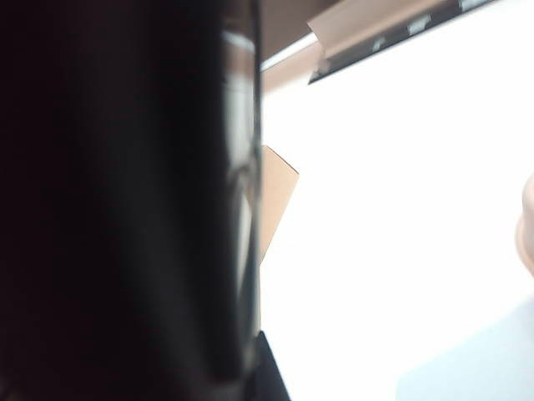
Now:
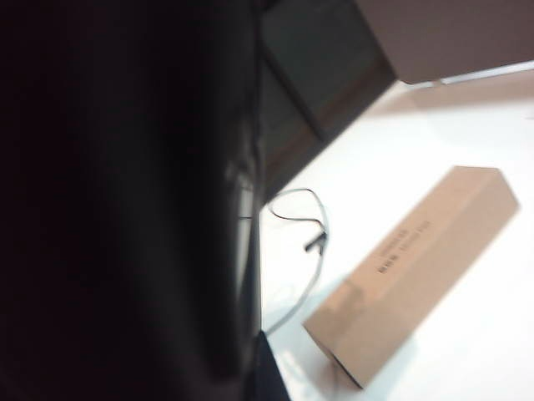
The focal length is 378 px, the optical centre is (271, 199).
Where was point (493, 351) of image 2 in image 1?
[294, 317]
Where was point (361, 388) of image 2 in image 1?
out of view
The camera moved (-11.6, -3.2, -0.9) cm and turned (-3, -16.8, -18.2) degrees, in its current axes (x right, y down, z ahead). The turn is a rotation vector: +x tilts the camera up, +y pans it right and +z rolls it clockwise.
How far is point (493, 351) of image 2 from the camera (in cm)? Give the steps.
Match in image 1: (294, 317)
Lens distortion: small
Without the rotation = (294, 317) rotated by (3, 16.8, 18.2) degrees = (370, 320)
Shift in x = 370 − 493 = -123 px
Pixels from centre = 370 − 271 = 99 px
Depth = (focal length × move right − pixels from centre × move ahead) ÷ shift = (378 × (-11.6) − 99 × (-0.9)) ÷ (-123) = (-4384.8 − (-89.1)) ÷ (-123) = -4295.7 ÷ (-123) = 34.9 cm
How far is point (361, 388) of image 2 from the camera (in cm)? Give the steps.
Match in image 1: out of view, so can't triangulate
Depth by eye ≈ 41.0 cm
